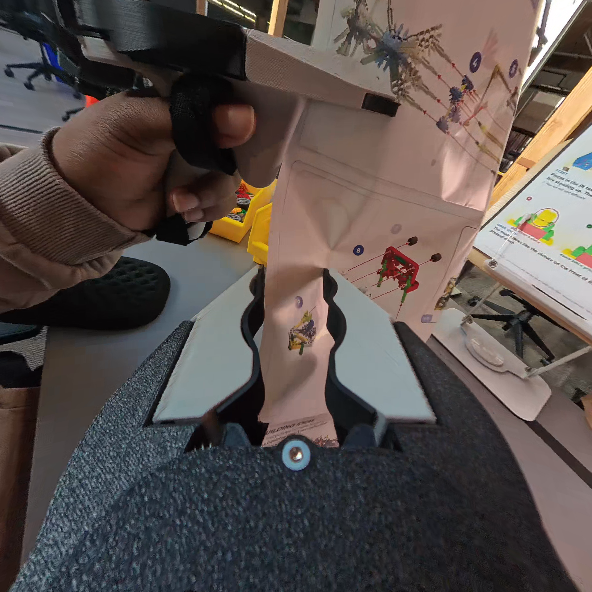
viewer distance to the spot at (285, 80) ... 9.9 centimetres.
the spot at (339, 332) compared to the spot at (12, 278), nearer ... The spot at (339, 332).
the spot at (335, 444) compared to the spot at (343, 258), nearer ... The spot at (343, 258).
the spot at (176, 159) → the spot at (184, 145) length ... 3.4 centimetres.
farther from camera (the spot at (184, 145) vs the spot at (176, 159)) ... The spot at (176, 159).
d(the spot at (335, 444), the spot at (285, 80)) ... 22.8 centimetres.
